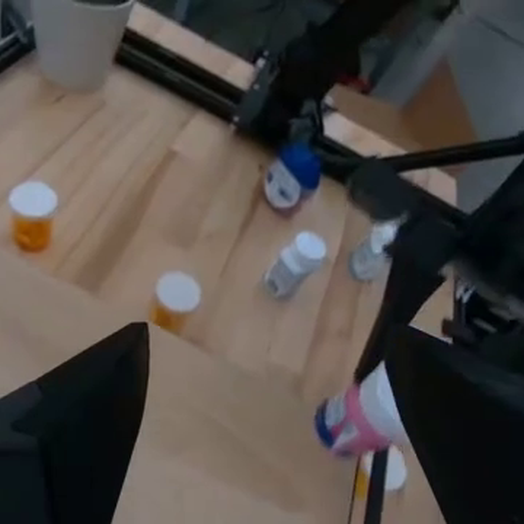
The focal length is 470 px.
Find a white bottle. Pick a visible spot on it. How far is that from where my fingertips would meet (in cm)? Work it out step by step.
Where the fingertips would meet: pixel (276, 348), depth ≈ 11.0 cm
White bottle: pixel (303, 255), depth ≈ 53.4 cm
Ahead = object depth − fingertip depth = 53.4 − 11.0 = 42.4 cm
Right of the fingertips ≈ 7.0 cm
Down from the fingertips ≈ -3.1 cm
Total distance = √(ahead² + right² + down²) = √(42.4² + 7.0² + (-3.1)²) = 43.1 cm
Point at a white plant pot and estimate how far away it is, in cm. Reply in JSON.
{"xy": [79, 26], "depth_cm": 58.2}
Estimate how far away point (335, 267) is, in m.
0.660
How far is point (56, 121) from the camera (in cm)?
62.6
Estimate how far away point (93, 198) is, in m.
0.579
